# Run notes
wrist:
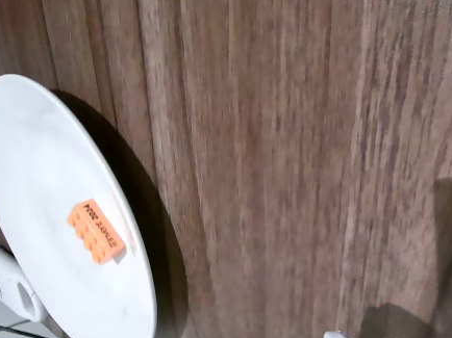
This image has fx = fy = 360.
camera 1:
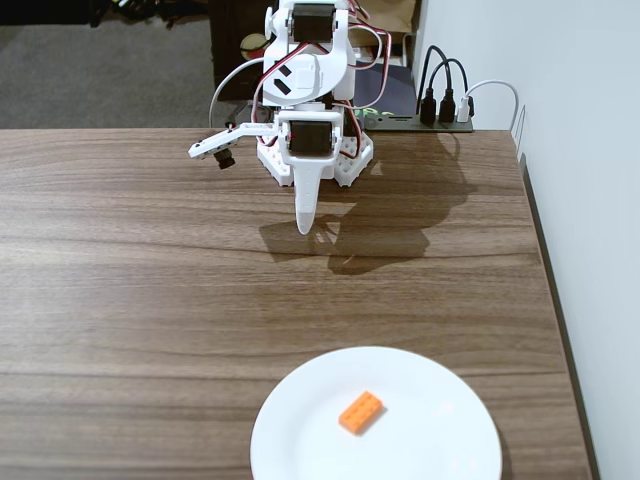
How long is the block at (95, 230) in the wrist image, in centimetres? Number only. 4.3
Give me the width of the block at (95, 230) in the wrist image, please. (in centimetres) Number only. 2.2
